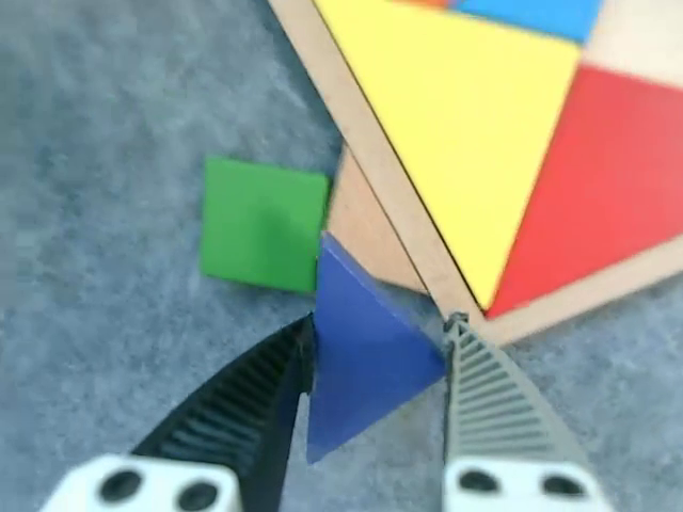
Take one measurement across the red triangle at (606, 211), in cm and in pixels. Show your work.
Real size ~ 3.6 cm
Endpoints: (537, 185), (672, 236)
Size in pixels = sqrt((672 - 537)**2 + (236 - 185)**2) = 144 px
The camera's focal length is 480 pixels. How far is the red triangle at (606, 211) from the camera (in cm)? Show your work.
Depth = focal length * real size / size in pixels = 480 * 3.6 / 144 = 12.0 cm
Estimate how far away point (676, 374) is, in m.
0.138
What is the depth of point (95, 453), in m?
0.184
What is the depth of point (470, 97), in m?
0.119
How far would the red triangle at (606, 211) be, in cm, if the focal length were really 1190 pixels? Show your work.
Depth = focal length * real size / size in pixels = 1190 * 3.6 / 144 = 29.8 cm
